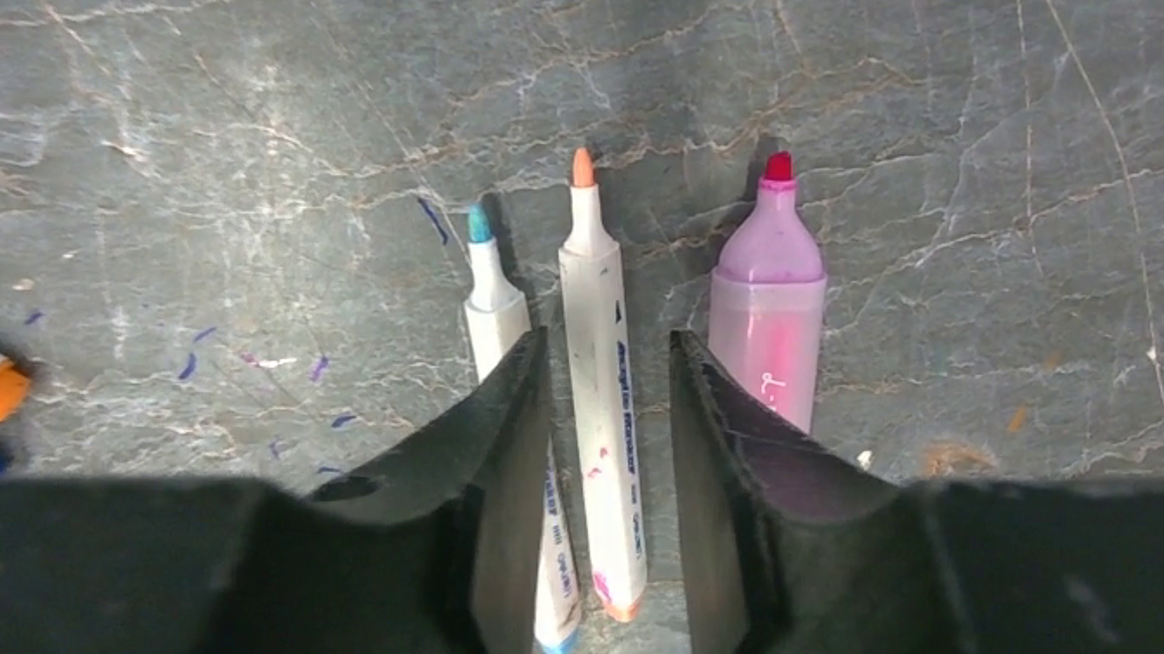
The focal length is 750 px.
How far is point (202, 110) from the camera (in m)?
0.144
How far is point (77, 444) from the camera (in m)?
0.164
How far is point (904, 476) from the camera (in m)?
0.183
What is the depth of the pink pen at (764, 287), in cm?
15.0
